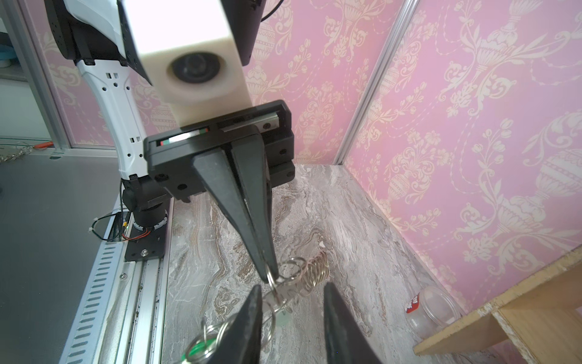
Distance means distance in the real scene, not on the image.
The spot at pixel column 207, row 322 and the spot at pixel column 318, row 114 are 75 centimeters apart.
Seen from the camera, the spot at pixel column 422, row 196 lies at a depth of 69 centimeters.
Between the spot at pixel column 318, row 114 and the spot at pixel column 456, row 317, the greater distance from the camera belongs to the spot at pixel column 318, row 114.
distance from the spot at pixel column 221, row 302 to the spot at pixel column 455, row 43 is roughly 89 centimeters
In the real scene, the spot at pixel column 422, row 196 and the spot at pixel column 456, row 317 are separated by 34 centimeters, point to point.
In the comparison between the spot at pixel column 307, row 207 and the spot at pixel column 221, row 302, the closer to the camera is the spot at pixel column 221, row 302.
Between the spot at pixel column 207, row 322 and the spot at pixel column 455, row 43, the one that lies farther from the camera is the spot at pixel column 455, row 43.
